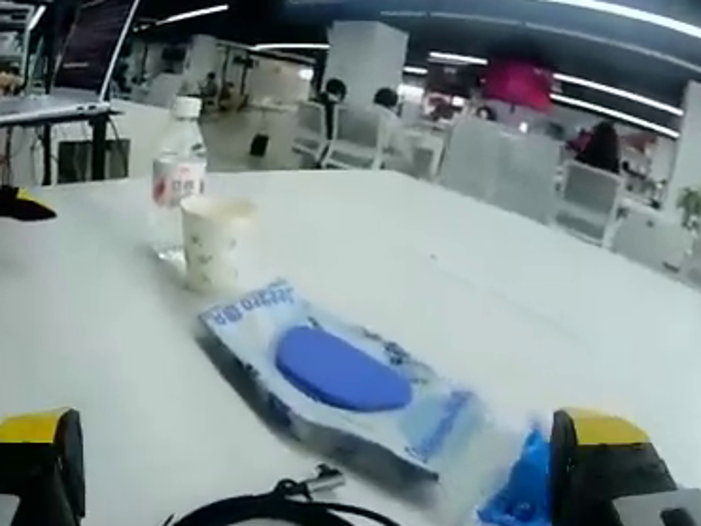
**Question:** Toward the blue-and-white wipes pack in the image: is the cup moved up or down?
**Answer:** down

**Question:** Which way across the photo must the blue-and-white wipes pack be dragged so that it reaches the cup? Answer right or left.
**Answer:** left

**Question:** To get the bottle to the horizontal middle of the wrist-camera image, which way does it need to be moved sideways?
**Answer:** right

**Question:** Does the cup measure under 40 mm across? Yes or no?
**Answer:** no

**Question:** Answer down or up: on screen, which way is the blue-and-white wipes pack from the bottle?
**Answer:** down

**Question:** Would carrying the blue-and-white wipes pack to the bottle move it farther from the camera or closer to the camera?
**Answer:** farther

